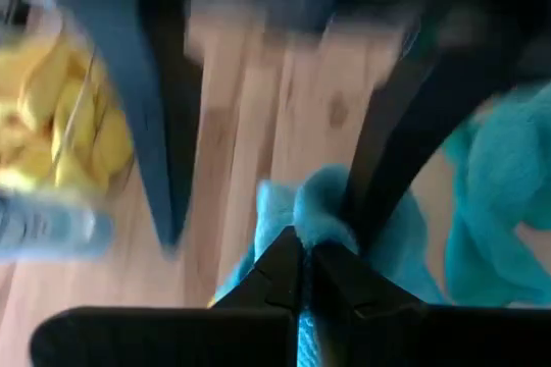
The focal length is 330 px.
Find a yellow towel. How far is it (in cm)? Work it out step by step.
Location: (12, 88)
Edges: (39, 38), (39, 185)
Apparent span = 185 − 38 = 147 px
True span ≈ 14.5 cm
Depth = focal length × true span ÷ apparent span = 330 × 14.5 ÷ 147 = 32.6 cm
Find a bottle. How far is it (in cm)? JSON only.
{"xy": [5, 225], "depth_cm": 26.0}
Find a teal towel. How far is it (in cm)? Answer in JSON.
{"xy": [524, 154], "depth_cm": 22.4}
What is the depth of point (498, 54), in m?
0.075
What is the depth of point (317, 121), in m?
0.349
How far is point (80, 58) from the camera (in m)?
0.340
